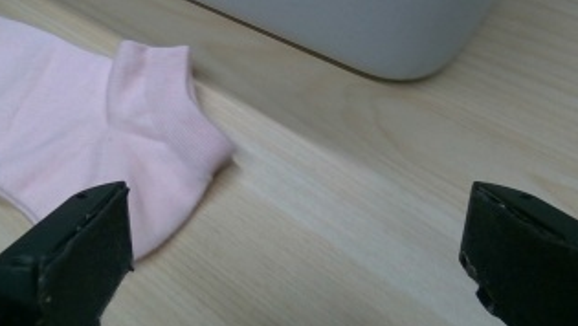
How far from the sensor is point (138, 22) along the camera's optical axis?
0.708 feet

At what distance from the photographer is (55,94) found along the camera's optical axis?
0.19 metres

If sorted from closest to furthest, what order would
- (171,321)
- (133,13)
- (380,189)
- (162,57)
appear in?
(171,321) → (380,189) → (162,57) → (133,13)

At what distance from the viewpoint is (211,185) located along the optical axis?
16.2cm

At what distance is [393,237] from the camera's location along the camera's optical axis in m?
0.15

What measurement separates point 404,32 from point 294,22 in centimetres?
5.1

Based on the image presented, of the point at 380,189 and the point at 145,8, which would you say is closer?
the point at 380,189

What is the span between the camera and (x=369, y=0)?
148 millimetres

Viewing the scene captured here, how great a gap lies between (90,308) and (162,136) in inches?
4.37

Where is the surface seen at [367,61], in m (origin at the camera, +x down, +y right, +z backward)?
(-0.043, 0.033, -0.174)

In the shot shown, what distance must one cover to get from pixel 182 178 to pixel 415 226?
94 mm

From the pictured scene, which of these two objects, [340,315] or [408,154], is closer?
[340,315]

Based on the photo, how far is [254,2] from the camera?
18.7 cm

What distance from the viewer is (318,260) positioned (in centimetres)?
14.5

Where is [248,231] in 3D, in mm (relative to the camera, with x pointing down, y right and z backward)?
(26, -16, -151)

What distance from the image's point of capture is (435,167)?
16.4 cm

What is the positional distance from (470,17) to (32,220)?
0.19 m
